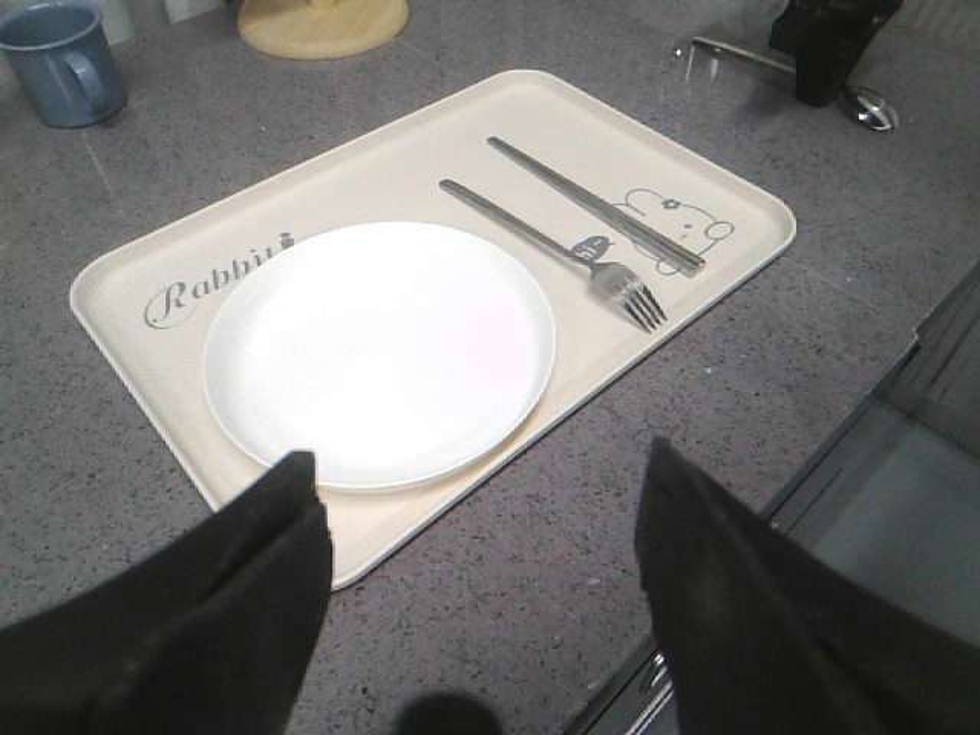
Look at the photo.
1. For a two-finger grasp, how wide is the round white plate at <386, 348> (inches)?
7.1 in.
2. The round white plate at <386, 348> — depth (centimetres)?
41.1 cm.
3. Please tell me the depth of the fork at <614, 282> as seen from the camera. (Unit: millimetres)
425 mm.
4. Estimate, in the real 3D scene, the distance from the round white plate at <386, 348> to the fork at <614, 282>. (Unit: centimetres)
13.3 cm.
